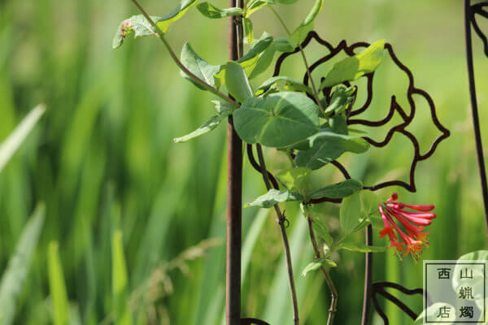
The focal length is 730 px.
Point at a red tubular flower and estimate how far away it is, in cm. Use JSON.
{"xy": [407, 223], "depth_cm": 58.5}
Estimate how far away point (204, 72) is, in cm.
59.9
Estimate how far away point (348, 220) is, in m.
0.59
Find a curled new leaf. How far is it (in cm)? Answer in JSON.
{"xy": [355, 66], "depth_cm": 56.4}
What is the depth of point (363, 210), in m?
0.59
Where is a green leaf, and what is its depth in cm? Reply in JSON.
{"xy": [276, 119], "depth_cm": 53.4}
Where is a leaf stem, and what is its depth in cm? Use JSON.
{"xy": [302, 57], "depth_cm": 61.5}
